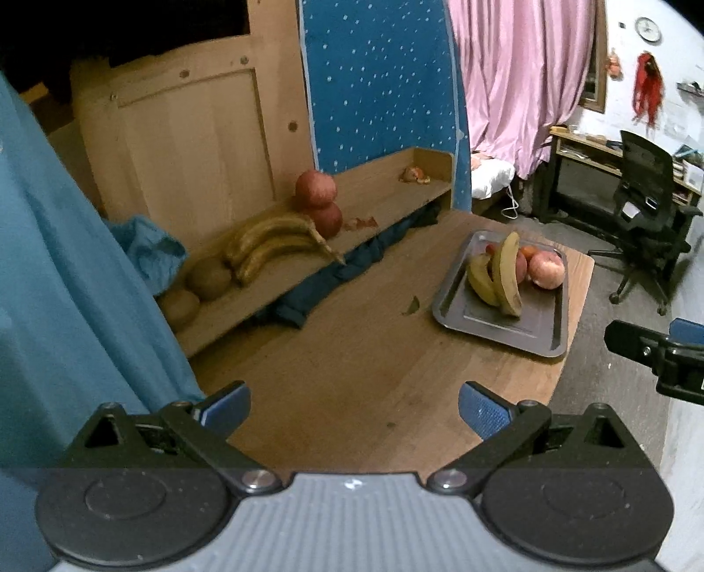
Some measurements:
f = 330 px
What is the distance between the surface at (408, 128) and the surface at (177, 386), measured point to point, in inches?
27.4 inches.
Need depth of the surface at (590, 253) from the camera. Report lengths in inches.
65.3 inches.
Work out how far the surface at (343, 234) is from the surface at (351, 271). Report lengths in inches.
2.5 inches.
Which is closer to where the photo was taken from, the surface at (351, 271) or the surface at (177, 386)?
The surface at (177, 386).
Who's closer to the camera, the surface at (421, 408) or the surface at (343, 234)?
The surface at (421, 408).
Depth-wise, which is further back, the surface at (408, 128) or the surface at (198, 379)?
The surface at (408, 128).
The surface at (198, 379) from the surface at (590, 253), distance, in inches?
85.6 inches.
